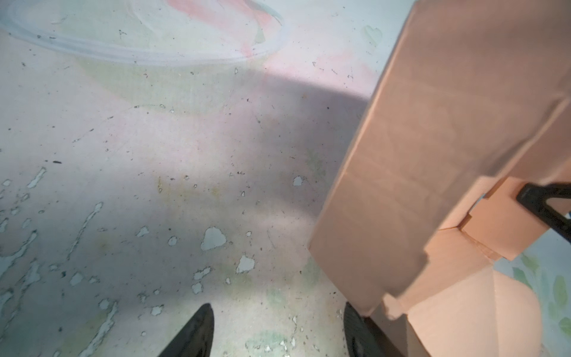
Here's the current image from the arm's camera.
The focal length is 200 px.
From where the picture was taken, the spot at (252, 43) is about 24.7 cm away.
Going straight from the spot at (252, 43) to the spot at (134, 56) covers 12.9 cm.
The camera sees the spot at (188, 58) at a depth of 21.6 cm.
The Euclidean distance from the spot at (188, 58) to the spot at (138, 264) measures 19.7 cm.
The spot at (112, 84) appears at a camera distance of 18.6 cm.
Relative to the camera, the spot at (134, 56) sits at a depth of 19.9 cm.
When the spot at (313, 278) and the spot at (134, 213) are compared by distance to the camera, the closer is the spot at (134, 213).
